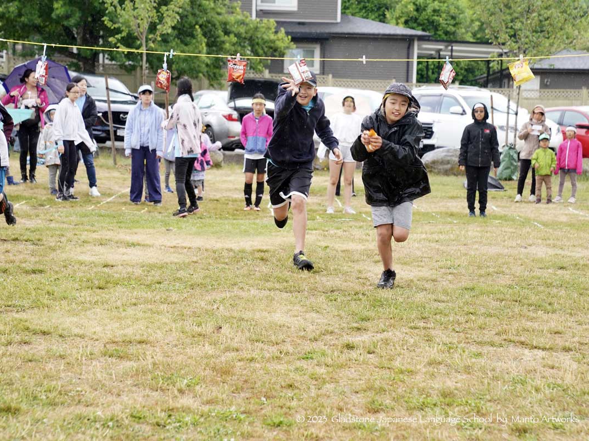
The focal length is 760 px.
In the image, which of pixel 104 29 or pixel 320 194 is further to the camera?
pixel 104 29

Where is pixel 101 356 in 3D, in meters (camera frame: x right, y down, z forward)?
(-1.15, 0.82, 4.53)

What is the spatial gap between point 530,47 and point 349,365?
33.3m

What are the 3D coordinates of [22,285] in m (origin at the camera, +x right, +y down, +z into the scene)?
(-2.23, 0.53, 6.24)

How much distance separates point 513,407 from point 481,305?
227 centimetres

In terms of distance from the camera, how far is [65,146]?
12053 millimetres

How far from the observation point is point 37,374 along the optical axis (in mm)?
4148

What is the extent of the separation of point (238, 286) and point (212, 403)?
2.72 m

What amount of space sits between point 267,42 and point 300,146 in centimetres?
2014

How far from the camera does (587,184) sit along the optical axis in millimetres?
17612

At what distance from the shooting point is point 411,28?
144ft

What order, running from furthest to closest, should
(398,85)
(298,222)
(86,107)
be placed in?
1. (86,107)
2. (298,222)
3. (398,85)

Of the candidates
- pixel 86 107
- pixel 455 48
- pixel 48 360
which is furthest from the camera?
pixel 455 48

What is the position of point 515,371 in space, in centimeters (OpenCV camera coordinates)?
(129, 88, 442)

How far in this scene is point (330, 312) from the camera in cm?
573

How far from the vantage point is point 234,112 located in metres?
20.2

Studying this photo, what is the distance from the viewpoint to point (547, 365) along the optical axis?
14.9 ft

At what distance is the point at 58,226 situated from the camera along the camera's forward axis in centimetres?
971

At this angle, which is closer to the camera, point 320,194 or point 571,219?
point 571,219

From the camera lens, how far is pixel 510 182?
1824 cm

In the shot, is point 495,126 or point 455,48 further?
point 455,48

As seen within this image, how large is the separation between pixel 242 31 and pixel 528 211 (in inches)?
609

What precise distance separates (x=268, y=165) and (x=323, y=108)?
792mm
